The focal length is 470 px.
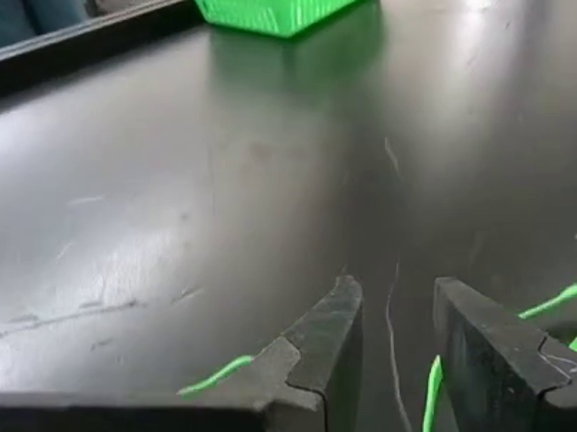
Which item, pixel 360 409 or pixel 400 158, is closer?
pixel 360 409

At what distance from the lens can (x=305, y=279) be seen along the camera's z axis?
168 millimetres

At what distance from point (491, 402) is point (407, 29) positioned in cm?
31.3

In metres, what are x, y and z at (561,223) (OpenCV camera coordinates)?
(0.104, 0.003, 0.164)

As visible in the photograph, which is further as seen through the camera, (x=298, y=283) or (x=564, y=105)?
(x=564, y=105)

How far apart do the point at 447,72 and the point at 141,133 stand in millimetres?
181

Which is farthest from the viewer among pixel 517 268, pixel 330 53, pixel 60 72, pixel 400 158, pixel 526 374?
pixel 60 72

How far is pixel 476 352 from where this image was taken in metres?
0.07

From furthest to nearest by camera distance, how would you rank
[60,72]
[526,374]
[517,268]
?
[60,72] > [517,268] > [526,374]

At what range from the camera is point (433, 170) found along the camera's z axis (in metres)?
0.20

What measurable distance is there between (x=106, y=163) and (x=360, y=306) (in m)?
0.20

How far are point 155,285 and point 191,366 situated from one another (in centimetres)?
4.1

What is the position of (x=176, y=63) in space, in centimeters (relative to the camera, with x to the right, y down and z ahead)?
(-7.8, -10.8, 34.3)

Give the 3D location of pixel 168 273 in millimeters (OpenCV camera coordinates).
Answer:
(-45, 22, 184)

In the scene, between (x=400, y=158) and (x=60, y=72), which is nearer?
(x=400, y=158)

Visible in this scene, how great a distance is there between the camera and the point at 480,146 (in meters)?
0.21

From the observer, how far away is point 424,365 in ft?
0.44

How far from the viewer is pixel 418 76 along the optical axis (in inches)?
10.70

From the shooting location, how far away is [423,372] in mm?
132

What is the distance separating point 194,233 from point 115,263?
3.2cm

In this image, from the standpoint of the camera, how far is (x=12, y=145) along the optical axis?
285mm

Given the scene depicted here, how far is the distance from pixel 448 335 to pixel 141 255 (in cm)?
13.8

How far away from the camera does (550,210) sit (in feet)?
0.56
